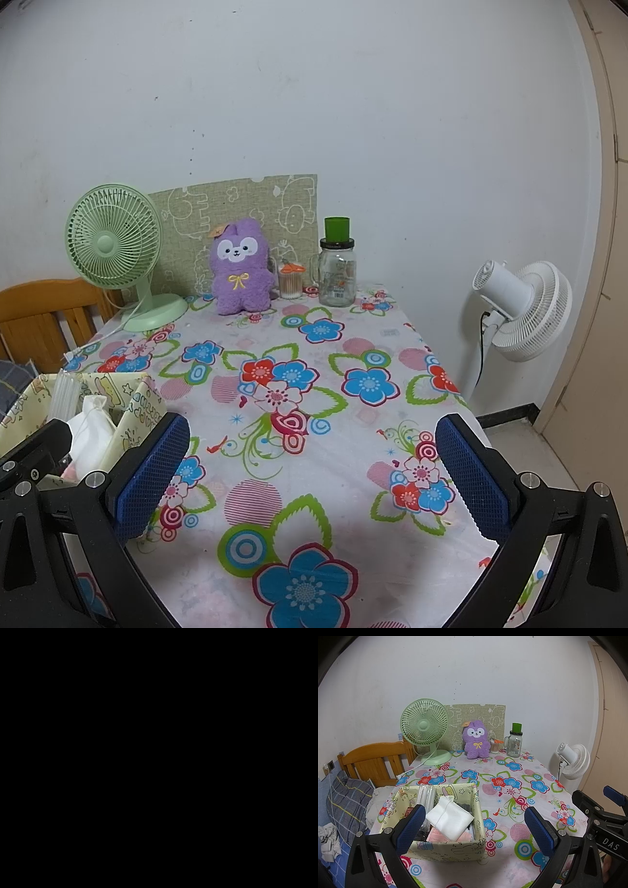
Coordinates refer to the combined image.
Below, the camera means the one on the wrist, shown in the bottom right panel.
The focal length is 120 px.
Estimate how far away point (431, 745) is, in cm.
58.9
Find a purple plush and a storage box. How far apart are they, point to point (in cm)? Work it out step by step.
Purple plush: pixel (477, 742), depth: about 60.4 cm
Storage box: pixel (449, 850), depth: about 16.0 cm
Gap across the image: about 28.6 cm
Depth gap = 60.4 - 16.0 = 44.4 cm
Total distance = sqrt(gap across the image^2 + depth gap^2) = sqrt(28.6^2 + 44.4^2) = 52.8 cm
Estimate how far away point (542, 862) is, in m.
0.178
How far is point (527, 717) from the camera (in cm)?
66.7
